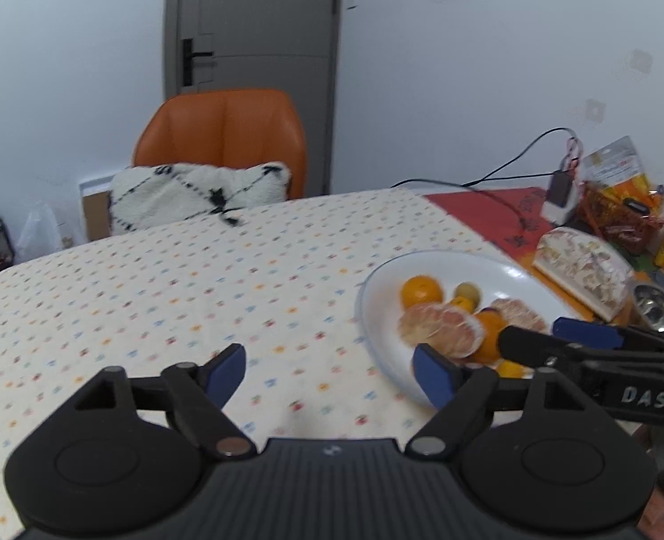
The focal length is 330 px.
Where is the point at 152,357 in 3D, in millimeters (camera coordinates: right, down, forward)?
(-146, 71, 236)

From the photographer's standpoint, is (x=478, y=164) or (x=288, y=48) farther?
(x=288, y=48)

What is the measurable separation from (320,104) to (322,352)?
1.644m

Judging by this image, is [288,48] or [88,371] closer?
[88,371]

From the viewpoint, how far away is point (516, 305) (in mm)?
279

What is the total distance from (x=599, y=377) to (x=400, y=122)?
1308mm

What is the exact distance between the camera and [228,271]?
1.124 ft

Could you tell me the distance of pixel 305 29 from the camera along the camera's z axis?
1335 mm

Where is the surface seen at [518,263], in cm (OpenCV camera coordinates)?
(24.9, -0.9, 39.6)

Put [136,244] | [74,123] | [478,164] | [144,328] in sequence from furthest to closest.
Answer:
[74,123] > [478,164] > [136,244] > [144,328]

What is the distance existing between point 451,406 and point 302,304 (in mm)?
235

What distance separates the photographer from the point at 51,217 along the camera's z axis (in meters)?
1.011

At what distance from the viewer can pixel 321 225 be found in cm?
44.0

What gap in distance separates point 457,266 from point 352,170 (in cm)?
140.7

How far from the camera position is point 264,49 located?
1.315 metres

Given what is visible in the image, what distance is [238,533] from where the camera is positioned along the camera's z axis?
0.120 ft

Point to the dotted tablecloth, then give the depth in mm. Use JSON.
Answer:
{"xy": [201, 276], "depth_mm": 332}

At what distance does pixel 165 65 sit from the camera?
3.747 feet
